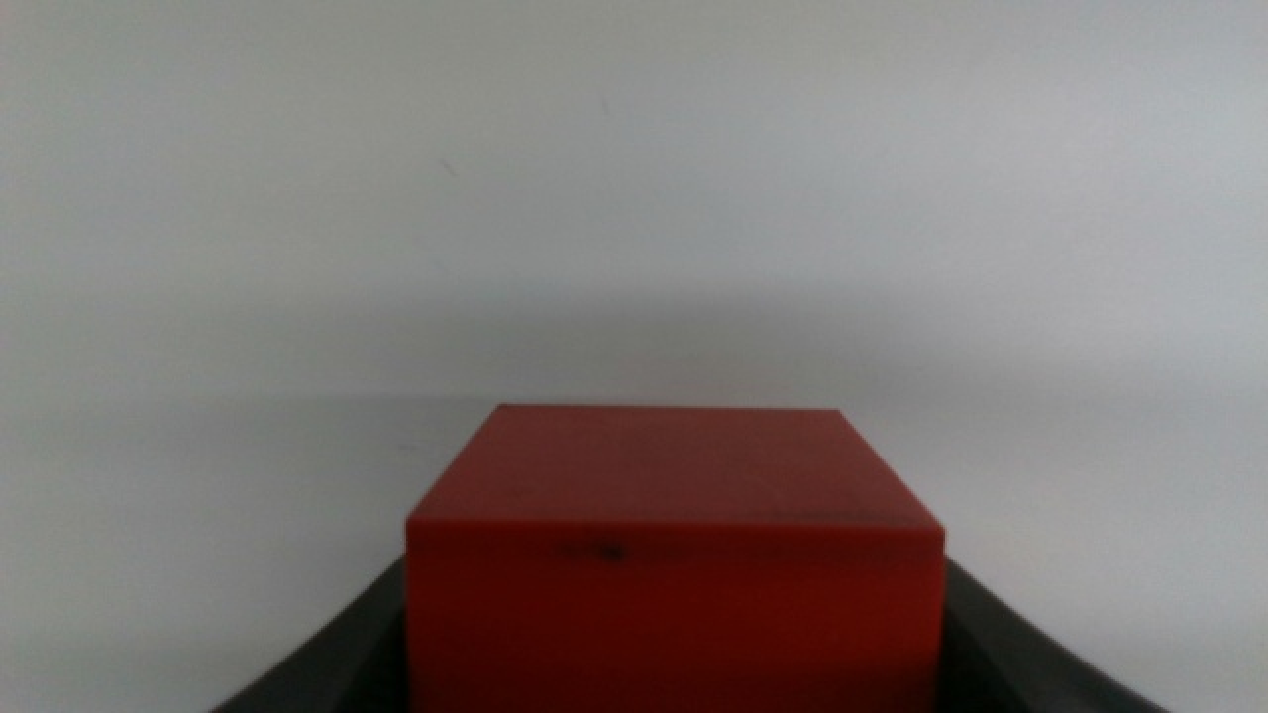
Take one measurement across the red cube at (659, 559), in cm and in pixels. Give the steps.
True span: about 5.3 cm
Edges: (407, 559), (944, 559)
Span in the image = 944 - 407 = 537 px
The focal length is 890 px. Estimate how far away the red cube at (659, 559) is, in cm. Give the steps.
Distance = focal length * true span / span in the image = 890 * 5.3 / 537 = 8.8 cm
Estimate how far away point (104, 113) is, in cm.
18.2
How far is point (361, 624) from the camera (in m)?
0.090
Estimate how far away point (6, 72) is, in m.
0.182
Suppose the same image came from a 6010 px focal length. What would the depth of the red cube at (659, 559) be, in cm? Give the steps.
Distance = focal length * true span / span in the image = 6010 * 5.3 / 537 = 59.3 cm
